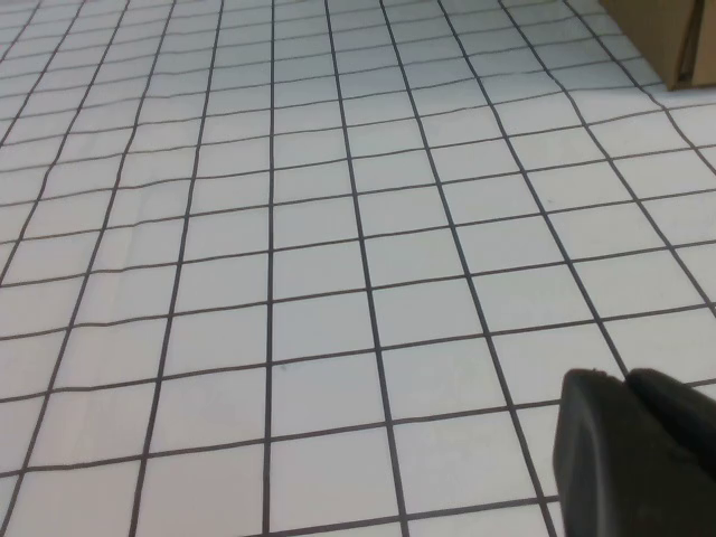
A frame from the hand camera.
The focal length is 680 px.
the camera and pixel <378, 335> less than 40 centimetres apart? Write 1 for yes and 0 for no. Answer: 1
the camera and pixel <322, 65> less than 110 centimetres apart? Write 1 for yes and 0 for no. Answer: 1
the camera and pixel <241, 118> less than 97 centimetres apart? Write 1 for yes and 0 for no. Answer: 1
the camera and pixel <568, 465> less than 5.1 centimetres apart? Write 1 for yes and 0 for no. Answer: 0
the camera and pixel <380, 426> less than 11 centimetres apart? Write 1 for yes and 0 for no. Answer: 0
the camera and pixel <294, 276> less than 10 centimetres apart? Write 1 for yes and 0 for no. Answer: 0
